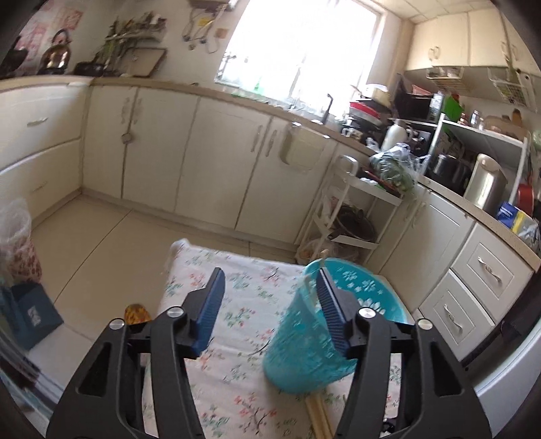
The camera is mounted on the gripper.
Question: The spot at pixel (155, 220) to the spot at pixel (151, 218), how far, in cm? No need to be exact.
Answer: 3

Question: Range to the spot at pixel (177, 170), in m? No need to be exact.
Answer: 1.00

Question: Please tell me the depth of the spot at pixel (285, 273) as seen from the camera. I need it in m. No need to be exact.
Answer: 0.43

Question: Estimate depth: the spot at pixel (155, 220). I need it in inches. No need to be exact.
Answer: 43

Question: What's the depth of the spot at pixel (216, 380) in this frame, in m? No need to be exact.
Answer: 0.19

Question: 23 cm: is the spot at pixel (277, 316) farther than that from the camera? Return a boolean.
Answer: True

